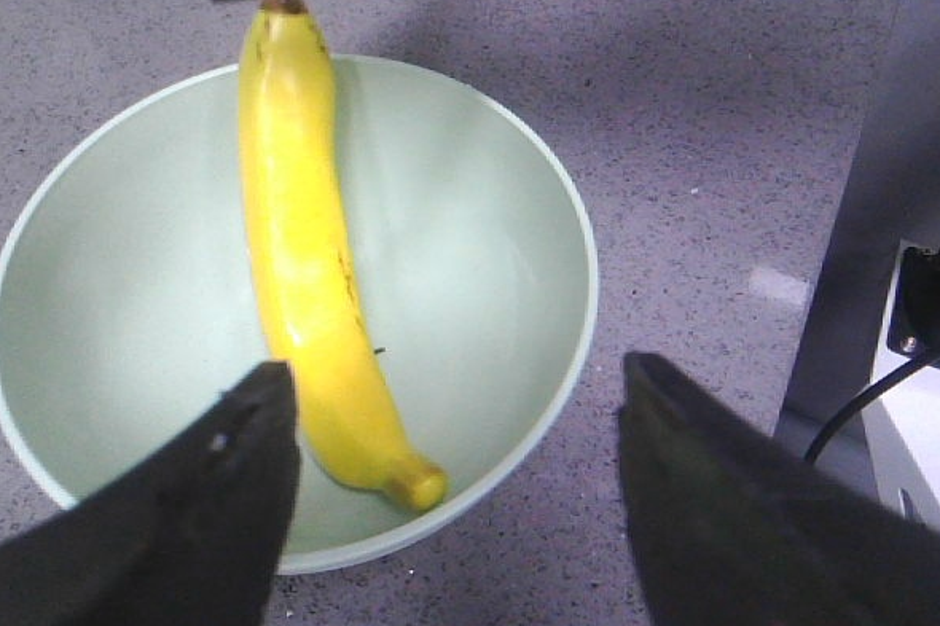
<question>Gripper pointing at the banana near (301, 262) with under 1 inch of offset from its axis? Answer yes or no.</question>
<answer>No.</answer>
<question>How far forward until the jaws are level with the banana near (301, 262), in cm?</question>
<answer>16.7 centimetres.</answer>
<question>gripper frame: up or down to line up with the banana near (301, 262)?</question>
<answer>Down.</answer>
